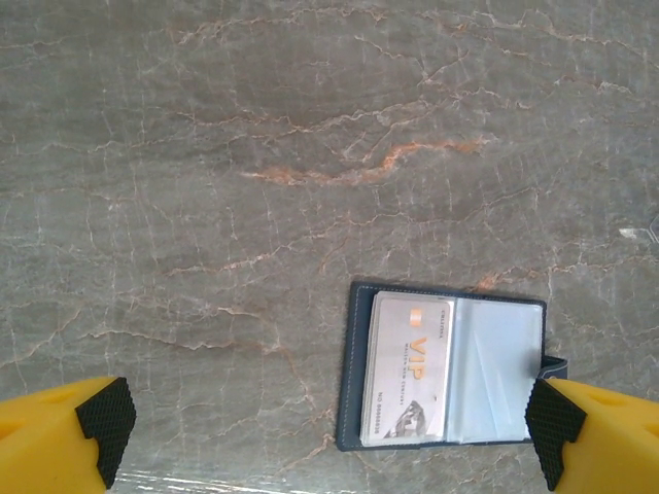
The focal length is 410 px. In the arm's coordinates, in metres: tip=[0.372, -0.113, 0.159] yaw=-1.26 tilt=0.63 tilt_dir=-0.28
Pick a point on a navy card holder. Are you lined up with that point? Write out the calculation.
Navy card holder: at (485, 371)
Where the gripper would land if lowered vertically: (235, 324)
Gap right in the image ≈ 0.167 m
Gap up in the image ≈ -0.040 m
Image right, in the arm's axes = (cos(yaw), sin(yaw)) = (cos(-1.26), sin(-1.26)) = (0.306, -0.952)
Image up, in the arm's axes = (-sin(yaw), cos(yaw)) = (0.952, 0.306)
Move = gap right × image right + gap up × image up = 0.167 × (0.306, -0.952) + (-0.040) × (0.952, 0.306) = (0.013, -0.171) m
Goal = tip + move = (0.372, -0.113) + (0.013, -0.171) = (0.385, -0.284) m
Distance to move = √(0.013² + (-0.171)²) = 0.171 m
Lined up (within 0.02 m)? 0.171 ≥ 0.02, so no
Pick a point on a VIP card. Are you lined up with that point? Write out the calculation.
VIP card: at (410, 376)
Where the gripper would land if lowered vertically: (235, 324)
Gap right in the image ≈ 0.108 m
Gap up in the image ≈ -0.038 m
Image right, in the arm's axes = (cos(yaw), sin(yaw)) = (cos(-1.26), sin(-1.26)) = (0.306, -0.952)
Image up, in the arm's axes = (-sin(yaw), cos(yaw)) = (0.952, 0.306)
Move = gap right × image right + gap up × image up = 0.108 × (0.306, -0.952) + (-0.038) × (0.952, 0.306) = (-0.003, -0.114) m
Goal = tip + move = (0.372, -0.113) + (-0.003, -0.114) = (0.369, -0.227) m
Distance to move = √((-0.003)² + (-0.114)²) = 0.114 m
Lined up (within 0.02 m)? 0.114 ≥ 0.02, so no
